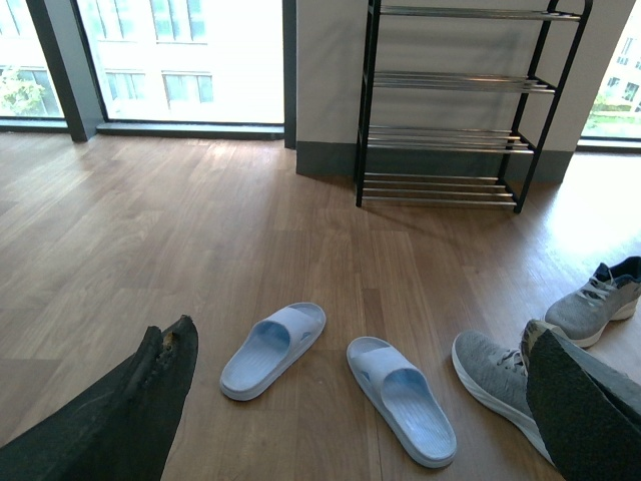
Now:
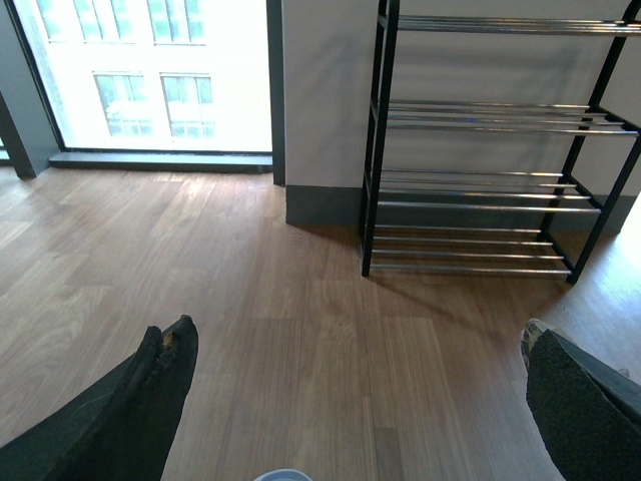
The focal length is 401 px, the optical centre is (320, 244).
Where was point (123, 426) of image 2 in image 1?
on the gripper
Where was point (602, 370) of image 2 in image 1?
on the gripper
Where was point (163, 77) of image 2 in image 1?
[165, 75]
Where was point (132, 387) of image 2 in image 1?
on the gripper
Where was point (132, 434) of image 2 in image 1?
on the gripper
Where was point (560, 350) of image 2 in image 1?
on the gripper
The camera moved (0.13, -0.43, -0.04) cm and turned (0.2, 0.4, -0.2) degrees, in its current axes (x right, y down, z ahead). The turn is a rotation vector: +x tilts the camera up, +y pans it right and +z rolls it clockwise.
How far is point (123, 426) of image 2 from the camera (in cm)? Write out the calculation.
Match in image 1: it moves with the camera, so can't triangulate
Estimated depth ≈ 6.8 cm
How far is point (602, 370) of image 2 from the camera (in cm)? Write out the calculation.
Match in image 1: it moves with the camera, so can't triangulate
Estimated depth ≈ 7.8 cm
